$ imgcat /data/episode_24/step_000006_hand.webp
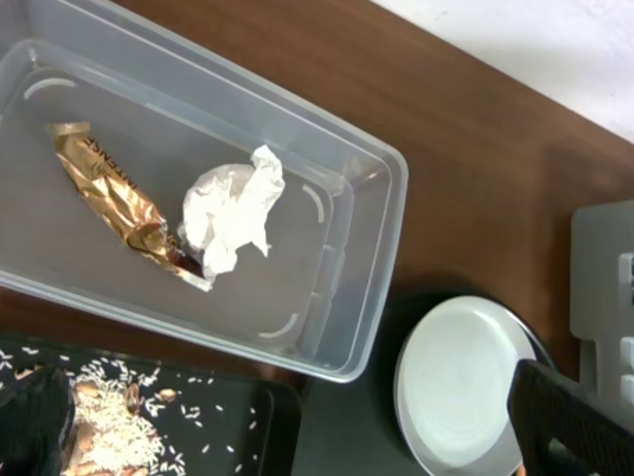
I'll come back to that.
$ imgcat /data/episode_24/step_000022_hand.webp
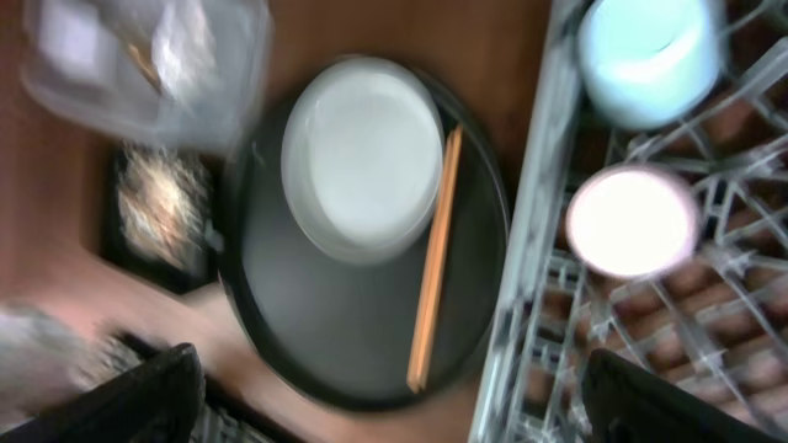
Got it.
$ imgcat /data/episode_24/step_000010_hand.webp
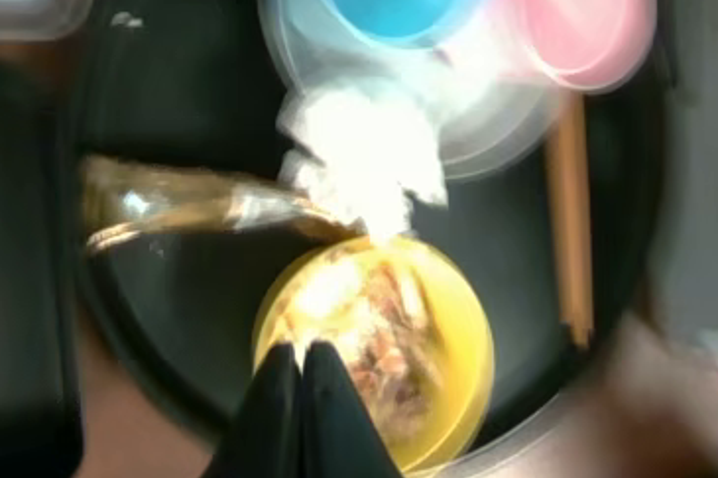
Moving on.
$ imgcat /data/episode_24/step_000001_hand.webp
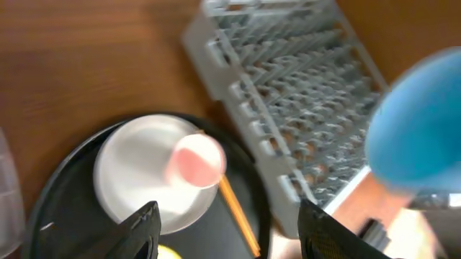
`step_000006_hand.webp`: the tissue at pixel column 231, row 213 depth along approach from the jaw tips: 25.6cm
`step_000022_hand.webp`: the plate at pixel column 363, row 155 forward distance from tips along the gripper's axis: 33.4cm
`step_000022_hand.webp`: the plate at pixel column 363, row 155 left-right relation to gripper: left
